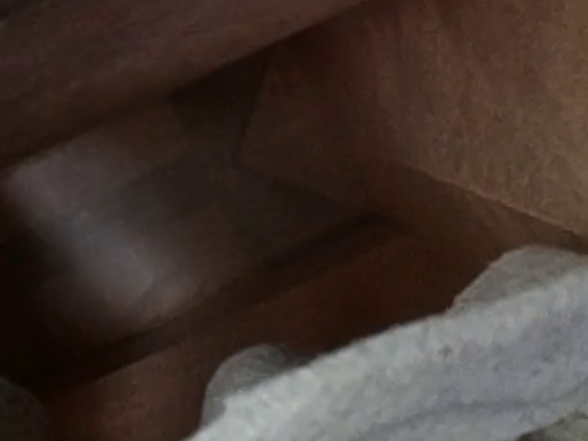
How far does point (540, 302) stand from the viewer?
0.203 ft

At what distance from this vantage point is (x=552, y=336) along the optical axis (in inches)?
2.50

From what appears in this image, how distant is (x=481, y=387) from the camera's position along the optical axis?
6.3cm

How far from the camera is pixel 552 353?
0.213ft

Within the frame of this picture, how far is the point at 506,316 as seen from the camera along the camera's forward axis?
6.1 centimetres

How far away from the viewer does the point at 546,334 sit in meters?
0.06

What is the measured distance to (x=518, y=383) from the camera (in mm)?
65
